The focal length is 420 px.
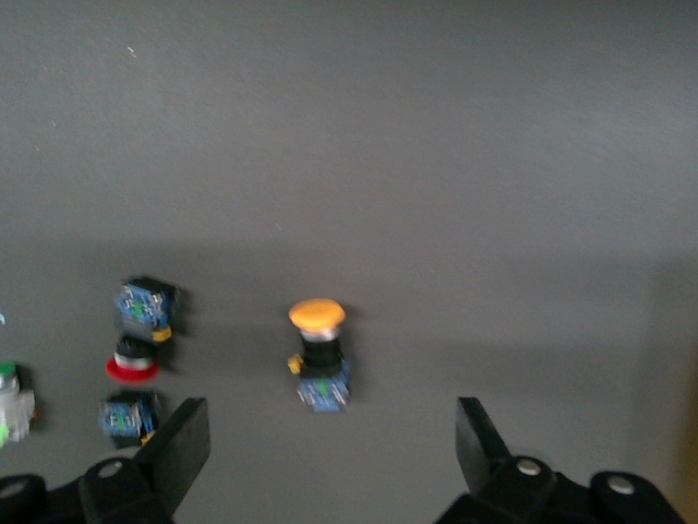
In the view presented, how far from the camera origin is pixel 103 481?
0.100 metres

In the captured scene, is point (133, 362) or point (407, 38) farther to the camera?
point (133, 362)

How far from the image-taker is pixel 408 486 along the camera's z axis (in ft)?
1.178

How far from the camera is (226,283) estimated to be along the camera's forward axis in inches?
13.15

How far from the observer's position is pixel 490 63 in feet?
0.922

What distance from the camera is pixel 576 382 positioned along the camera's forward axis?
0.325m

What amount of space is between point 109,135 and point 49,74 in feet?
0.197

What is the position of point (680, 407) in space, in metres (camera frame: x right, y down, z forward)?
(0.252, 0.111, 0.321)

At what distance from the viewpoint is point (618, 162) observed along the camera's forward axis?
0.287 metres

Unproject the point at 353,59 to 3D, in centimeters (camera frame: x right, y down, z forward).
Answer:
(0.1, -14.0, 28.8)

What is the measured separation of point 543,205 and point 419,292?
10.8 centimetres

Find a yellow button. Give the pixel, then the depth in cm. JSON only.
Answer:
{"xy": [317, 355], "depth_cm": 31.6}

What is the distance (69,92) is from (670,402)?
0.512m

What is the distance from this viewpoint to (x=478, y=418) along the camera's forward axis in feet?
0.428

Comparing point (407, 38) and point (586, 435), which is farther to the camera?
point (586, 435)

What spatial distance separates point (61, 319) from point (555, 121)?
41.7 cm

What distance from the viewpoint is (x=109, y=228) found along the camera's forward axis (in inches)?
13.09
